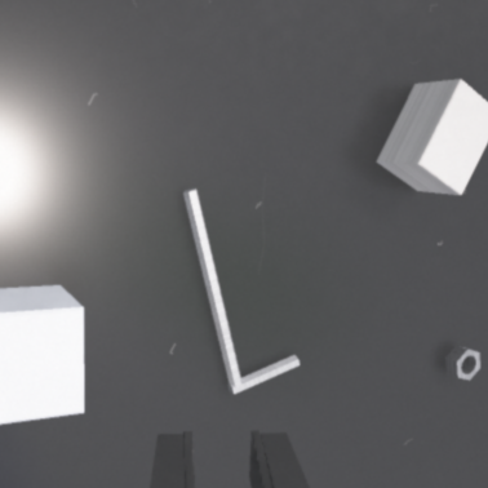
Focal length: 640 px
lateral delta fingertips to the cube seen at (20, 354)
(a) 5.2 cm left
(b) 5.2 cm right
a

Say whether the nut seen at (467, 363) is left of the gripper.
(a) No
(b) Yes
a

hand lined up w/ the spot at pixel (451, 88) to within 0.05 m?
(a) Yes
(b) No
b

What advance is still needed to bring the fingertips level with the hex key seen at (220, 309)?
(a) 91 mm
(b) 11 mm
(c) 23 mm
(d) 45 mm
a

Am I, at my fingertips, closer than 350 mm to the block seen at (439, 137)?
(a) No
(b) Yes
b

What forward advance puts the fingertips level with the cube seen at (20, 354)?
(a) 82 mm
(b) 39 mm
b

